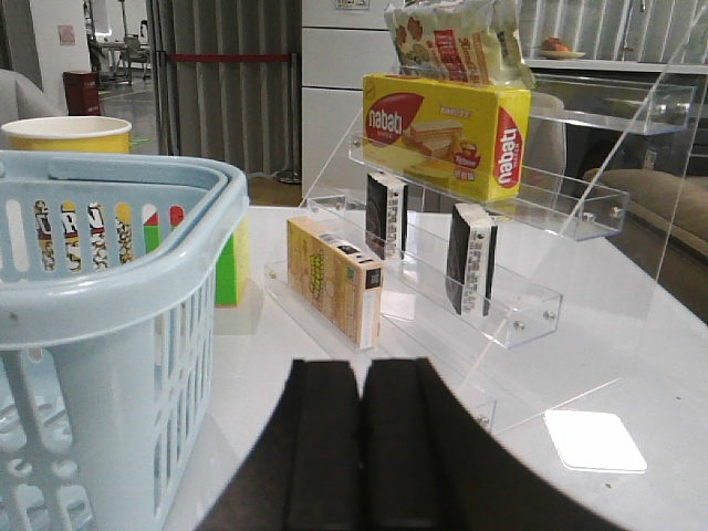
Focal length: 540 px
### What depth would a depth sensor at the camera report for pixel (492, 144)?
around 17.3 inches

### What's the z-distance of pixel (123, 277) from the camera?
around 8.0 inches

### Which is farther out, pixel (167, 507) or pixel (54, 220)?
pixel (54, 220)

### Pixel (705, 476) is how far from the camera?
around 14.9 inches

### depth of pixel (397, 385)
around 4.2 inches

